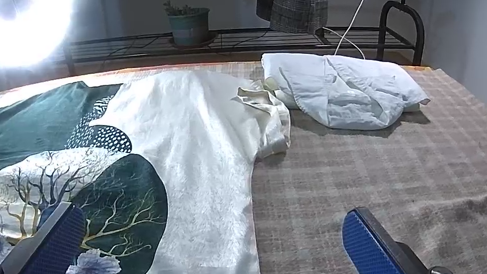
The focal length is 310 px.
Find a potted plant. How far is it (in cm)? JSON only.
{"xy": [189, 23], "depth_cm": 102.2}
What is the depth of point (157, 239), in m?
0.241
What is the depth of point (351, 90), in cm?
41.4
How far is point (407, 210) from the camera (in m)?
0.232
